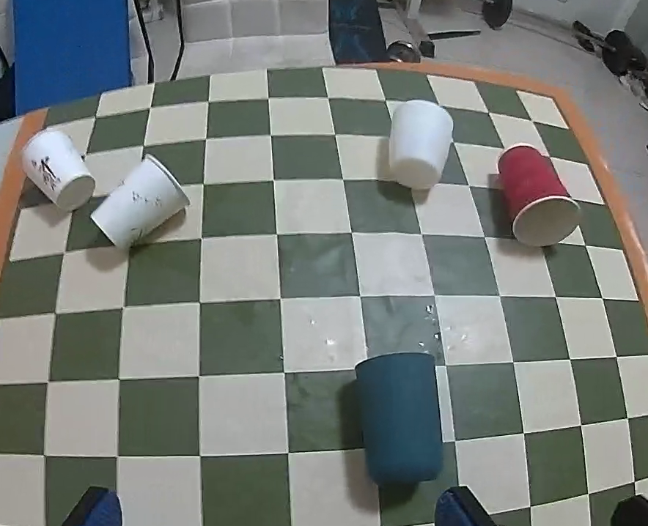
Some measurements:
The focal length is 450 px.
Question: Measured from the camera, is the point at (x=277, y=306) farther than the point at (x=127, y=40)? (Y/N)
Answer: N

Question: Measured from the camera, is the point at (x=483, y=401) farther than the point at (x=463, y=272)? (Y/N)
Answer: N

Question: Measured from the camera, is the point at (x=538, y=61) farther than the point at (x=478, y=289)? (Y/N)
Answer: Y

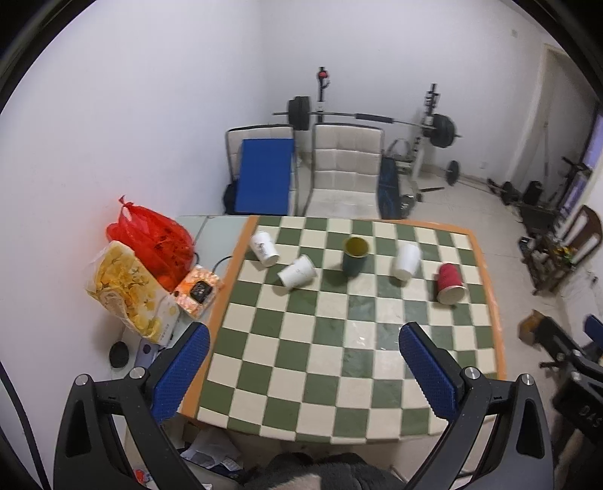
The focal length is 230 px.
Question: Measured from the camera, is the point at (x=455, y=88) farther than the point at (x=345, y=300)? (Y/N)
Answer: Y

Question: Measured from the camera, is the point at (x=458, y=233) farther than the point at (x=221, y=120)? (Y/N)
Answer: N

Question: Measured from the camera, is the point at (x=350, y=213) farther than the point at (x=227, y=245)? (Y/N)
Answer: Y

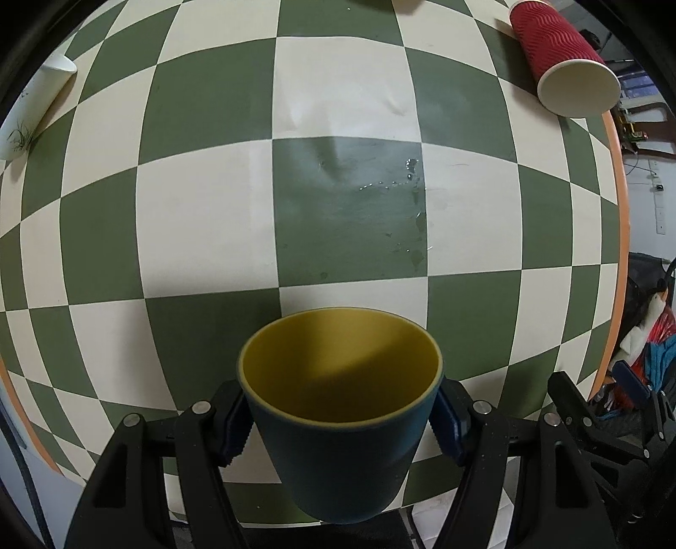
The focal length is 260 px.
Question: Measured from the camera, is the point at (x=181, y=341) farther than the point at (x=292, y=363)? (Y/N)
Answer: Y

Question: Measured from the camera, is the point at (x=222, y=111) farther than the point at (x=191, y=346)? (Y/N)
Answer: N

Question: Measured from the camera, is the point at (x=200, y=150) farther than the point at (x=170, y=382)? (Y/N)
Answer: N

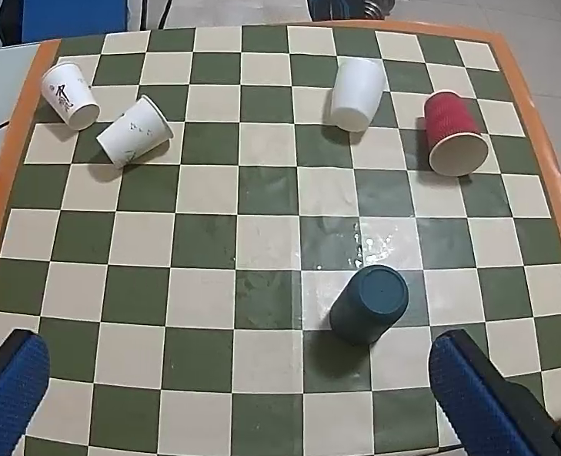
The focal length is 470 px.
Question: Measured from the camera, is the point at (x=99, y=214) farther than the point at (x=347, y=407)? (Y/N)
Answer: Y

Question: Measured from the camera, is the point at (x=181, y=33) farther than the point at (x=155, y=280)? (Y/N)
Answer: Y

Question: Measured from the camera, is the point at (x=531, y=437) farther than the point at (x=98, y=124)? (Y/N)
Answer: N

